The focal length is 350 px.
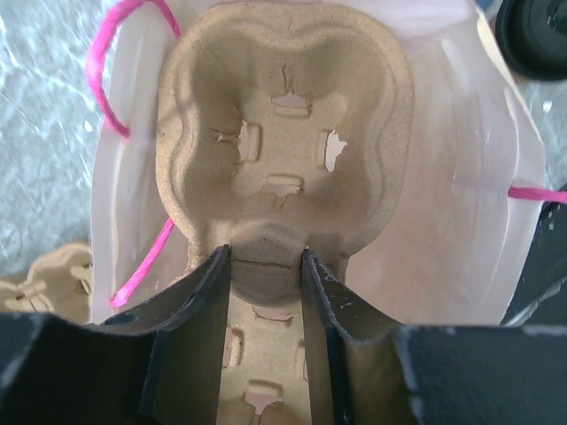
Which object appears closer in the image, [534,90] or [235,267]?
[235,267]

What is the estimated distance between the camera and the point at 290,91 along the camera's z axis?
166 millimetres

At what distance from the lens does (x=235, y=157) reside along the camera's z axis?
176 millimetres

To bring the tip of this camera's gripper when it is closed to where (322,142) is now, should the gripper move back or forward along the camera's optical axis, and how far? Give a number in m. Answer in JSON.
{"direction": "forward", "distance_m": 0.022}

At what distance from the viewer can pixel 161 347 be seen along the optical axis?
6.1 cm

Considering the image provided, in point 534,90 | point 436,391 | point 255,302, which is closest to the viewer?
point 436,391

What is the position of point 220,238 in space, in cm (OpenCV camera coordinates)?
(-2.6, 1.0, 14.8)

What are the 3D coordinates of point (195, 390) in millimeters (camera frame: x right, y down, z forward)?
(-21, 43, 84)

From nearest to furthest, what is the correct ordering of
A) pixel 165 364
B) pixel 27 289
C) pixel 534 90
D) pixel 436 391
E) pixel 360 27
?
pixel 436 391 < pixel 165 364 < pixel 360 27 < pixel 534 90 < pixel 27 289

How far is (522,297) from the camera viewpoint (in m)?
0.378

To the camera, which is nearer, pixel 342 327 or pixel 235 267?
pixel 342 327

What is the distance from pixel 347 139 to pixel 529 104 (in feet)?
0.994

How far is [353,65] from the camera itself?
0.470 feet

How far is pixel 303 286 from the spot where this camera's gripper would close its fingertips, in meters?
0.022

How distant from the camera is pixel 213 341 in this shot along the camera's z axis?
0.347 feet

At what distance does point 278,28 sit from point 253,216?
3.01 inches

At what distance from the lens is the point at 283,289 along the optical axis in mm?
148

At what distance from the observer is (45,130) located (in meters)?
0.415

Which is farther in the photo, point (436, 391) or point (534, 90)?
point (534, 90)

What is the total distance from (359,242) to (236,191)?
0.218ft

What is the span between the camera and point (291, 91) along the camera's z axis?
0.544 feet

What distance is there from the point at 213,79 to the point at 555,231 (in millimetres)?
390

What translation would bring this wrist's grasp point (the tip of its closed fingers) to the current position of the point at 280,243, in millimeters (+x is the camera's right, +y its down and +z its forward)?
(5, -6, -7)

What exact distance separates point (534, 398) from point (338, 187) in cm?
13.4

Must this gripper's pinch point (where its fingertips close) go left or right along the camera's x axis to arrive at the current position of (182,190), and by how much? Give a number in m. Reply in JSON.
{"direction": "left", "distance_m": 0.036}

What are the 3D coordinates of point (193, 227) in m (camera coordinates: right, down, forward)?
(-0.037, 0.006, 0.145)

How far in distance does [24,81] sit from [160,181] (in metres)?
0.396
